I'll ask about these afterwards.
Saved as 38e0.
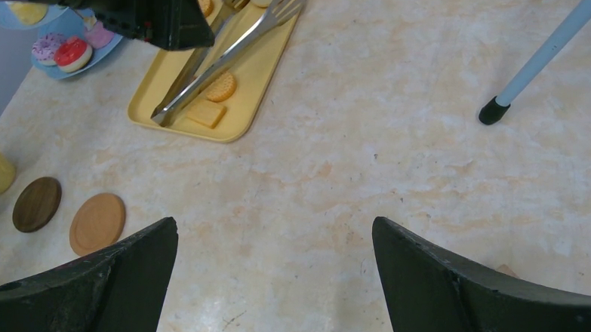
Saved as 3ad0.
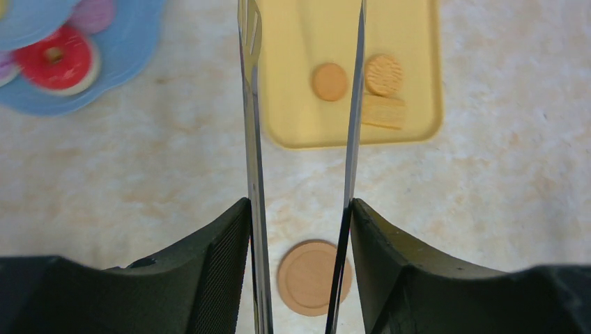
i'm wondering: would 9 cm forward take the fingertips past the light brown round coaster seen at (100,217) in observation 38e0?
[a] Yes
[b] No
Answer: [b]
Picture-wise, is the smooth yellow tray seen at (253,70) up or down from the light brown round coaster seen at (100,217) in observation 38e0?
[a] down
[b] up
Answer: [b]
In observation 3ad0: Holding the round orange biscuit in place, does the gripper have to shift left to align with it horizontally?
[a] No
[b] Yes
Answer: [a]
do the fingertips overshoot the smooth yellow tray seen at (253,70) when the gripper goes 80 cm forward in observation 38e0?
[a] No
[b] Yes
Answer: [b]
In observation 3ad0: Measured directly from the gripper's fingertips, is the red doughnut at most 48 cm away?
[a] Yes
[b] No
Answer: [a]
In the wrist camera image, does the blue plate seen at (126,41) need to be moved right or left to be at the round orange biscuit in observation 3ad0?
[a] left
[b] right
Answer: [b]
